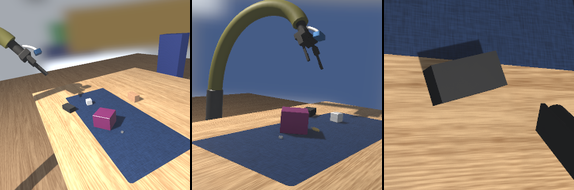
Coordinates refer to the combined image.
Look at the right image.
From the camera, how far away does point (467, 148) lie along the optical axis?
1.118 feet

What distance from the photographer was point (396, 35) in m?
0.320

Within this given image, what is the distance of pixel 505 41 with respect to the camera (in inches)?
15.39

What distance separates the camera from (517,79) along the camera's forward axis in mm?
389
